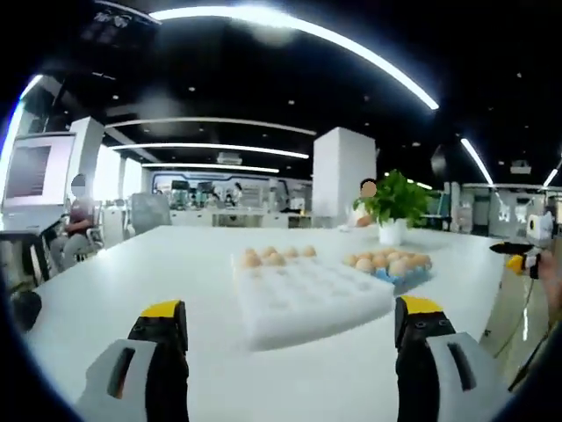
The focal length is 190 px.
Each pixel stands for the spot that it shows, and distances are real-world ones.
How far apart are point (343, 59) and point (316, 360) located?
9.308 feet

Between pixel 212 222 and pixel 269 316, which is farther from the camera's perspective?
pixel 212 222

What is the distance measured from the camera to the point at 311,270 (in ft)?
1.188

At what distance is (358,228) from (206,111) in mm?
3430

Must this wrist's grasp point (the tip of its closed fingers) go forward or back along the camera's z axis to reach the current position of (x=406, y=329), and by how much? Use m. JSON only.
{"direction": "back", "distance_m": 0.058}

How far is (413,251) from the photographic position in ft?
2.114

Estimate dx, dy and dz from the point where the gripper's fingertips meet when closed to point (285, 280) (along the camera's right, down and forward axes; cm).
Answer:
(0.1, 6.4, 18.6)

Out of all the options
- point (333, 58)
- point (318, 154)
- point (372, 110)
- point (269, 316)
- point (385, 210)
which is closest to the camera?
point (269, 316)

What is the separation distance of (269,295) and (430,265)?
0.411 m

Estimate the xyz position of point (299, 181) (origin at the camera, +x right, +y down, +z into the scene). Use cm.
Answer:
(41.3, -113.0, 625.0)

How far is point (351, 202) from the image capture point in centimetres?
354.3

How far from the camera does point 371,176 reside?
368.6 cm

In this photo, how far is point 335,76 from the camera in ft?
7.036

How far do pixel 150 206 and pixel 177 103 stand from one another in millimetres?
2157

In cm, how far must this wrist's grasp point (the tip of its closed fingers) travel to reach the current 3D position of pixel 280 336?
12.0

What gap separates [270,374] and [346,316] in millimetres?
143

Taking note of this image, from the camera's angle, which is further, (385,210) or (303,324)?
(385,210)

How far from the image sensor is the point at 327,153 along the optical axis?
3840mm

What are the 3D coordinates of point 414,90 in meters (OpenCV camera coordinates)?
(1.681, -1.647, 1.606)

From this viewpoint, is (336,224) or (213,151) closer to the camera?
(336,224)

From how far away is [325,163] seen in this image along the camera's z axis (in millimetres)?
3898

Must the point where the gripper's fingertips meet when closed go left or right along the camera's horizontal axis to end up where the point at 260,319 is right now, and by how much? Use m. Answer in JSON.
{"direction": "left", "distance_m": 0.029}

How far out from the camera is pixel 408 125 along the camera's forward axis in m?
2.977

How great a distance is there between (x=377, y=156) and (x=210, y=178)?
4.934m

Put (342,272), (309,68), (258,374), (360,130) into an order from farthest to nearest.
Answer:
(360,130), (309,68), (342,272), (258,374)

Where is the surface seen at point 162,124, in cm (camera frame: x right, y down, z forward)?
(-285.1, -206.5, 318.2)

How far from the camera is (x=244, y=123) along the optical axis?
3.642 meters
